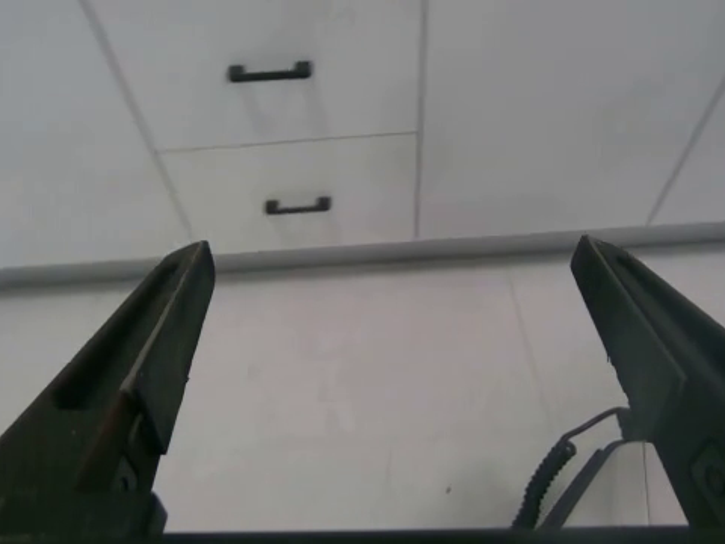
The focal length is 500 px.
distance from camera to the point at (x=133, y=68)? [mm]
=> Estimated at 595mm.
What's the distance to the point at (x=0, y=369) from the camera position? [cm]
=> Roughly 84.4cm from the viewpoint.
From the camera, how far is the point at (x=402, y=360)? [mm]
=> 828mm.
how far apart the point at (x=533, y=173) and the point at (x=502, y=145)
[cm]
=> Around 7.6cm, point to point.
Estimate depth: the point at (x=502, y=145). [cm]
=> I'd estimate 69.6cm.
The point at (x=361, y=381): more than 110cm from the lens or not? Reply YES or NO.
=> NO.
